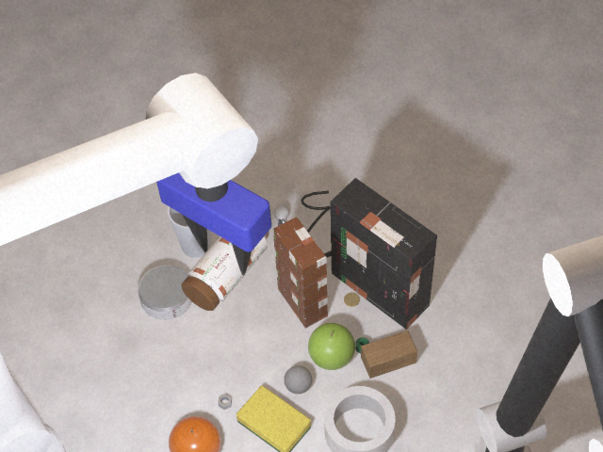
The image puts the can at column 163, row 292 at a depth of 2.02 m.
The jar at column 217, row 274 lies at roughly 1.79 m from the camera.
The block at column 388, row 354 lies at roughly 1.94 m from the camera.
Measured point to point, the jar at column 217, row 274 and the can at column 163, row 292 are 0.25 m apart.
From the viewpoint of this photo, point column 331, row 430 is 1.87 m away.
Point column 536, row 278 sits 2.06 m from the camera.
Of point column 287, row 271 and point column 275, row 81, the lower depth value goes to point column 287, row 271.
